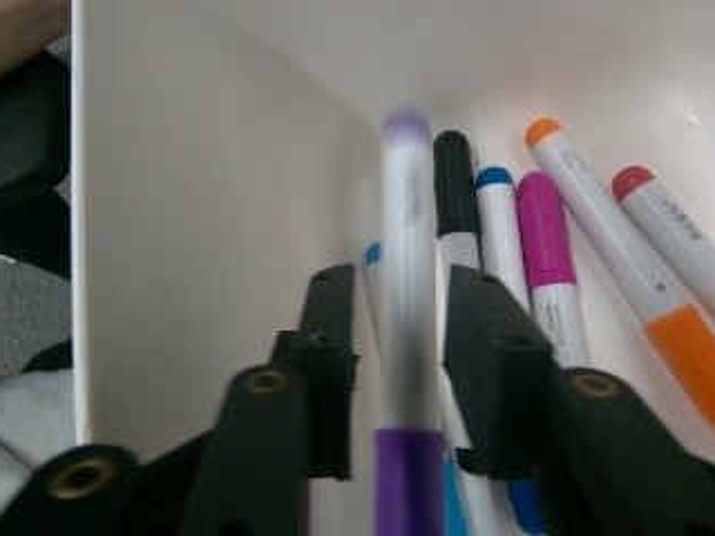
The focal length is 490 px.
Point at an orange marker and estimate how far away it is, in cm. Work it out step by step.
Location: (680, 336)
Endpoints: (627, 296), (662, 272)
Size in pixels = √((662 - 627)² + (296 - 272)²) = 42 px
Actual size ≈ 1.4 cm
Distance = focal length · actual size / size in pixels = 490 · 1.4 / 42 = 16.3 cm
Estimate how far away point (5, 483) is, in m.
0.294
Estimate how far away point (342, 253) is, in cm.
18.3
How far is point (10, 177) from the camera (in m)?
0.248
